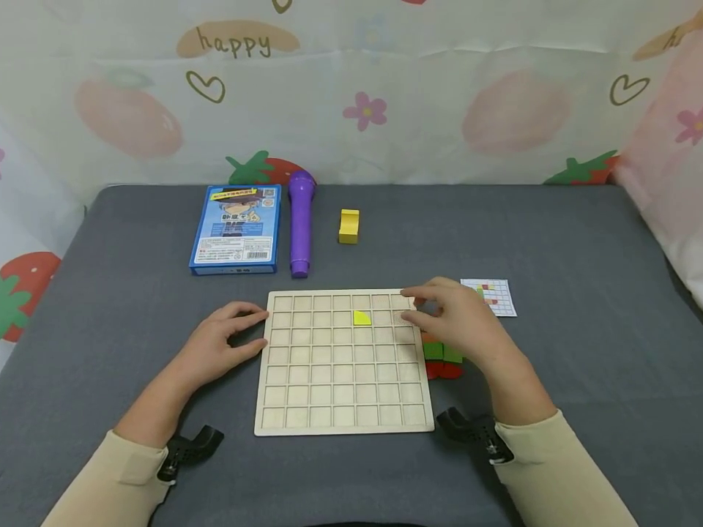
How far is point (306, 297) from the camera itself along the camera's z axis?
0.577 meters

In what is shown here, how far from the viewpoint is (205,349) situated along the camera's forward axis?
1.487 feet

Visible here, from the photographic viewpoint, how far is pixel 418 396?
492 mm

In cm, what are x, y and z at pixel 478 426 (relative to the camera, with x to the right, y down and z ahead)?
(13.7, 19.6, 40.7)

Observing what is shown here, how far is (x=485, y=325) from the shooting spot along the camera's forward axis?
1.365 ft

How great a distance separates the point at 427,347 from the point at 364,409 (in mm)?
127

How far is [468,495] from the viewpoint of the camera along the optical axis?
42.7 centimetres

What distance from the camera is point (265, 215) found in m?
0.640

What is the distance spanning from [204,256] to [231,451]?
1.010ft

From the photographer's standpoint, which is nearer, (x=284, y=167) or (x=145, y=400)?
(x=145, y=400)

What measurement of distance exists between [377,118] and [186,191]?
1.370 ft

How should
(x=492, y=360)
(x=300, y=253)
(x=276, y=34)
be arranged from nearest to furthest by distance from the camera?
(x=492, y=360) → (x=276, y=34) → (x=300, y=253)

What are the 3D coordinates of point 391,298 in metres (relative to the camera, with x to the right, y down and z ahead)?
(0.061, 0.060, 0.581)

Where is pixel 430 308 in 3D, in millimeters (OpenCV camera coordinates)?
(103, 65, 492)

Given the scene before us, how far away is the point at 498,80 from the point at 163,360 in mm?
652

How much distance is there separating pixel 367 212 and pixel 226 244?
0.825 ft

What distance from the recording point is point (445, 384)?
505 millimetres

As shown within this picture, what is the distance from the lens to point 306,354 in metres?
0.523

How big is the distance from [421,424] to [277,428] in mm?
179

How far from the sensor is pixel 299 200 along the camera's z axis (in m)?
0.659

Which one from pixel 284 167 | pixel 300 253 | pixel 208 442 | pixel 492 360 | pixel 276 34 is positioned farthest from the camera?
pixel 284 167

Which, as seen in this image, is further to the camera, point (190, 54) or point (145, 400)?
point (190, 54)

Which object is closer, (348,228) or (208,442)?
(208,442)
